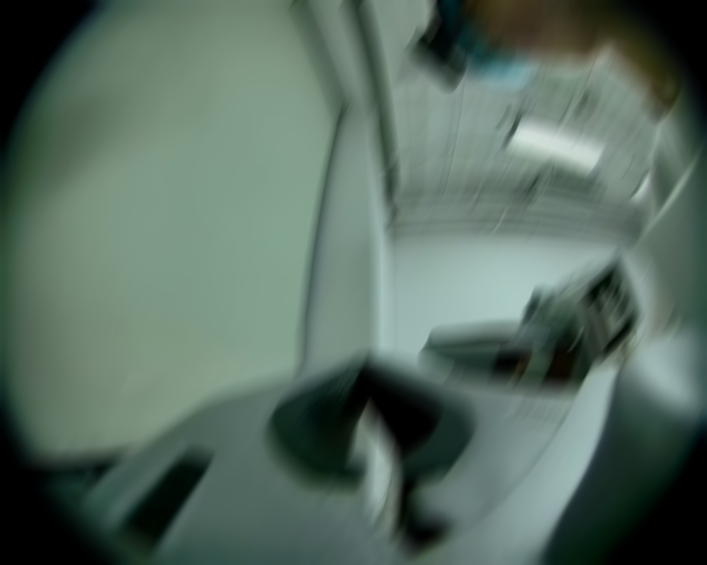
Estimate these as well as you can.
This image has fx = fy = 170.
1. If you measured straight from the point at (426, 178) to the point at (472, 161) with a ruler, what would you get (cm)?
~52 cm.
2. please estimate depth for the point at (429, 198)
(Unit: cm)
~190 cm.
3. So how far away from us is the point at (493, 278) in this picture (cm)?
~166 cm.
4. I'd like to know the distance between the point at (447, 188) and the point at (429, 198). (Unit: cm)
~27 cm.
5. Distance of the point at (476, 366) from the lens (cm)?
~10 cm.
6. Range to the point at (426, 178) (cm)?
~160 cm.
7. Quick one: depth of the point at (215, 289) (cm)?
~20 cm.
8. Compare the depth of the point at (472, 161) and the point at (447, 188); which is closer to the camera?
The point at (472, 161).
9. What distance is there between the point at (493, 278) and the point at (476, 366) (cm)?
~219 cm.
